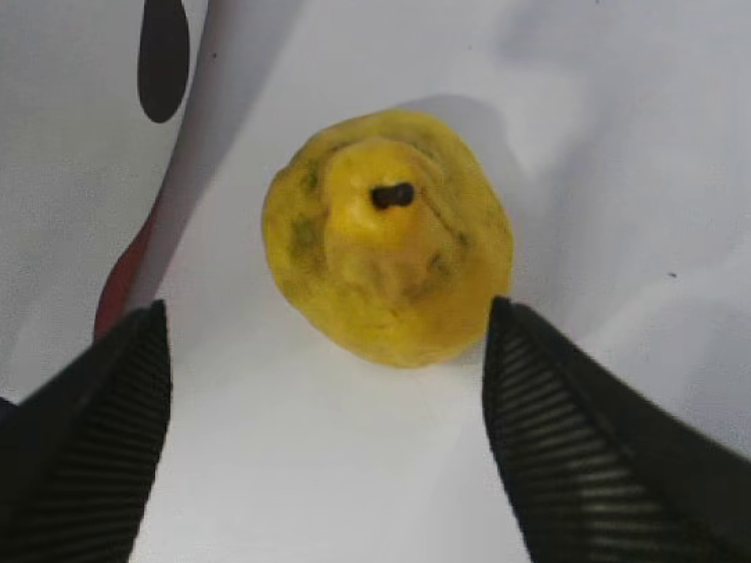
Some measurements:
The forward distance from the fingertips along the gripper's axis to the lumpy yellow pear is 3 cm.
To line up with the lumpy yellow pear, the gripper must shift right.
